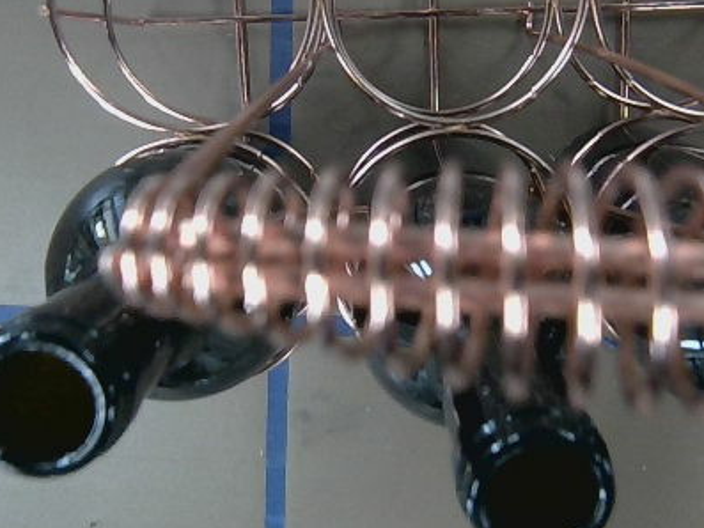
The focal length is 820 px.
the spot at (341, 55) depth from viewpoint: 26 cm
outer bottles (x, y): (36, 404)
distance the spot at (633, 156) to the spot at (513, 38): 11 cm
